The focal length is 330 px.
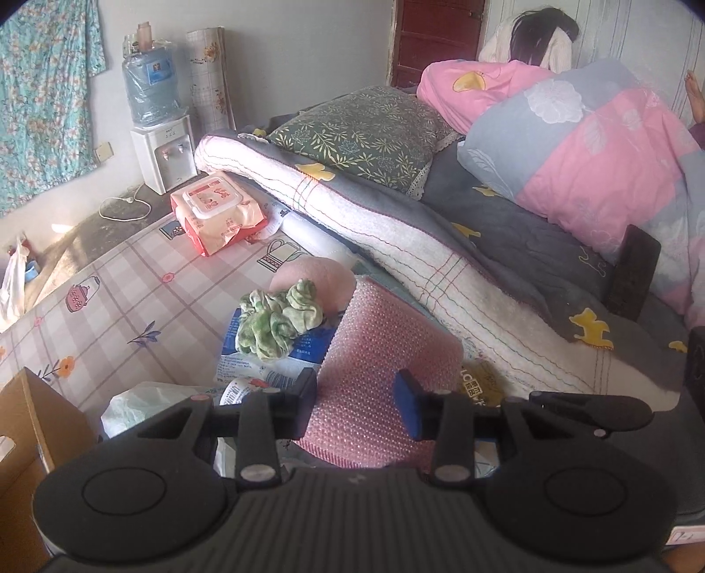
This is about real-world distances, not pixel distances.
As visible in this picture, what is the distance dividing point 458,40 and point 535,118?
2.170 metres

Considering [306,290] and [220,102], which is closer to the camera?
[306,290]

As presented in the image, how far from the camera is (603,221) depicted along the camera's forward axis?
0.391 metres

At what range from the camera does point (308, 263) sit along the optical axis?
0.334 metres

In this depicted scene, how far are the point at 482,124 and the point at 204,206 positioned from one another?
475 mm

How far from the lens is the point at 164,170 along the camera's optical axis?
1.310m

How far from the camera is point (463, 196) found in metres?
0.527

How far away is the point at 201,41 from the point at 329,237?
147.2cm

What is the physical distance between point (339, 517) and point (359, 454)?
0.373 ft

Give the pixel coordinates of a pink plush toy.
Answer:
(322, 276)

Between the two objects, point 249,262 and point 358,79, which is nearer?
point 249,262

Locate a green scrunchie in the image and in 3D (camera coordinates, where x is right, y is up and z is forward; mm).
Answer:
(278, 320), at (-59, -15, 247)

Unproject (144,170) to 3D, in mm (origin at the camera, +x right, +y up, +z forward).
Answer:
(-1095, 671, 1350)

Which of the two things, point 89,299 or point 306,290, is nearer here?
point 306,290

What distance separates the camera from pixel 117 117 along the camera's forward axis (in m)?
1.097

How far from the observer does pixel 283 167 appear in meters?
0.450

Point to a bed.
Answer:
(485, 247)

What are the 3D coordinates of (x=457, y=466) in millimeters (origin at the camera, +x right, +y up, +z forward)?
(21, -35, 60)

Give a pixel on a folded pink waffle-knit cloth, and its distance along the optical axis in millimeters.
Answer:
(379, 353), 167 millimeters

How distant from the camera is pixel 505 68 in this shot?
57.2 centimetres

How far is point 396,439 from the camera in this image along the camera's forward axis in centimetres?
15.4

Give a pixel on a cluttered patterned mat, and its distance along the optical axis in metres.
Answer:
(132,300), 0.395 metres
